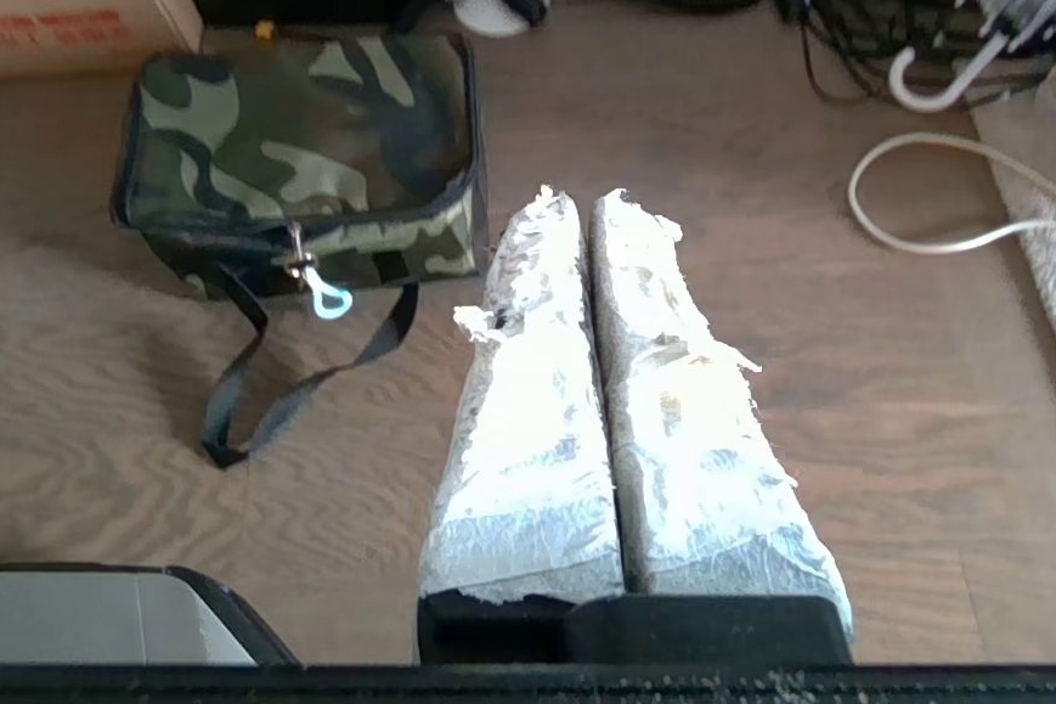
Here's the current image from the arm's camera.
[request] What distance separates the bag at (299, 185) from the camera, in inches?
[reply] 26.3 inches
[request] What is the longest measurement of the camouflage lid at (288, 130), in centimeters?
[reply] 30.3 centimeters
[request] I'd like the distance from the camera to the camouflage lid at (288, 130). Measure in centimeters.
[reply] 68.6 centimeters
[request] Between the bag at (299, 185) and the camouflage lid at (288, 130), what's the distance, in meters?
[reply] 0.055 meters
